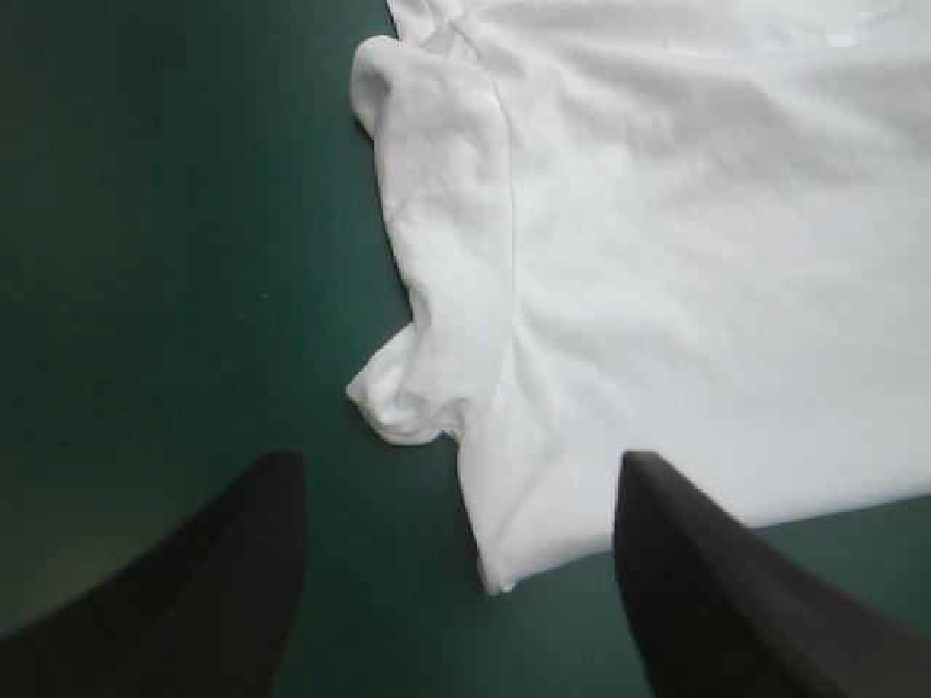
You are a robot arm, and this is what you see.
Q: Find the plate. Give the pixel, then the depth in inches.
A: Not visible
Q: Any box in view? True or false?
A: False
